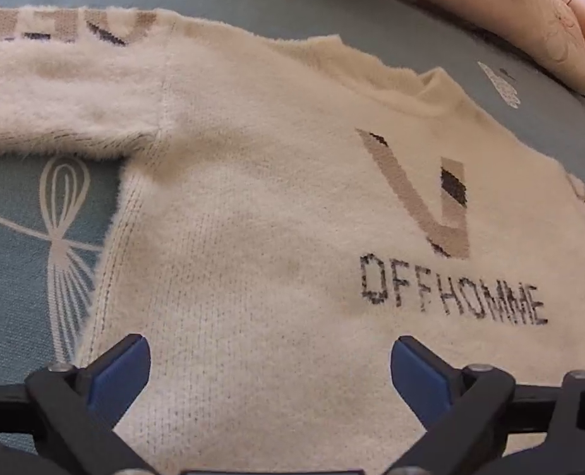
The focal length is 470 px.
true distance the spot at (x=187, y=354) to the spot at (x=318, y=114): 0.23 m
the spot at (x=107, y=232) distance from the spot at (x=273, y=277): 0.09 m
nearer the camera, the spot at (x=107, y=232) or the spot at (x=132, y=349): The spot at (x=132, y=349)
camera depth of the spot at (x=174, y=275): 0.21 m
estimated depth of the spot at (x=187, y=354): 0.19 m
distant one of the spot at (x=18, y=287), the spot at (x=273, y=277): The spot at (x=273, y=277)
